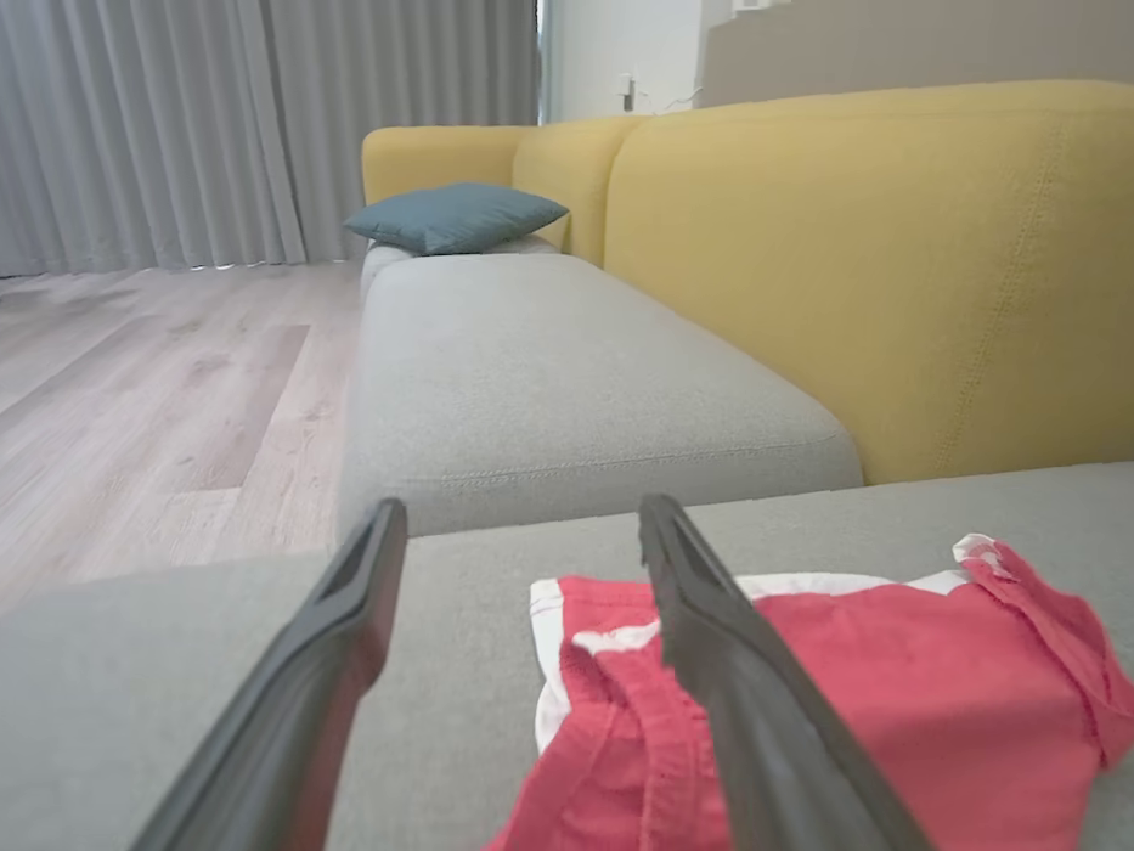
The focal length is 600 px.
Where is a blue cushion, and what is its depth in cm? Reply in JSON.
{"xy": [453, 215], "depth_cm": 155.9}
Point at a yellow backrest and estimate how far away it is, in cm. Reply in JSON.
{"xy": [908, 269], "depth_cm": 61.2}
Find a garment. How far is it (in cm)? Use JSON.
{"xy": [896, 719], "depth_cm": 20.2}
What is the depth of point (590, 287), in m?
1.145
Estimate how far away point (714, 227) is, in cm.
99.6
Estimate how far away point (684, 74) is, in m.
1.669
